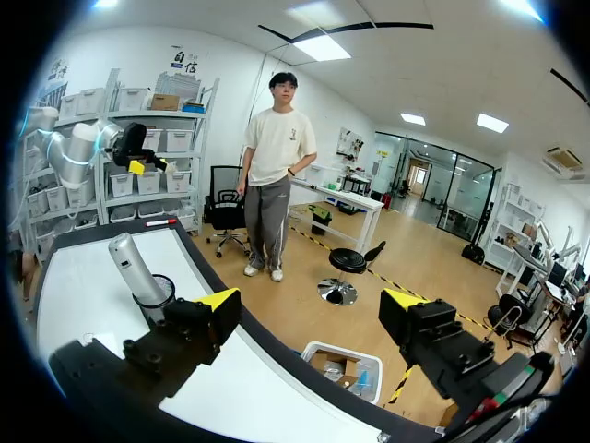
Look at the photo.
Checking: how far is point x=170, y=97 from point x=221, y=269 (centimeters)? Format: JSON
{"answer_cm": 180.3}
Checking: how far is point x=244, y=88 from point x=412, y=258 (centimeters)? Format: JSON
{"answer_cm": 347.6}
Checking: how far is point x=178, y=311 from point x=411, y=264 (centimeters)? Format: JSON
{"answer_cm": 292.1}
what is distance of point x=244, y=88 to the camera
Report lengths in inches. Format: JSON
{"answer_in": 82.1}
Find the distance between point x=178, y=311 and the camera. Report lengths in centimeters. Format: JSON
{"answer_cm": 5.3}
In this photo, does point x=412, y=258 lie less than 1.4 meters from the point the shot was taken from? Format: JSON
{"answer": false}
